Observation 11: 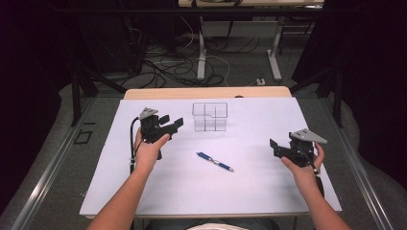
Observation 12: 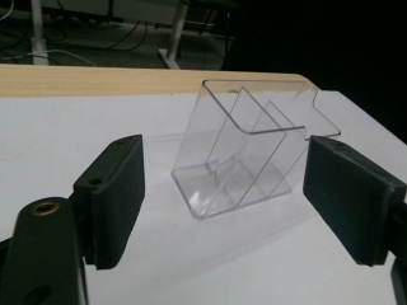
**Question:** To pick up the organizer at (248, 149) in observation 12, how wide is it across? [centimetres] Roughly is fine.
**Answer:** 14 centimeters.

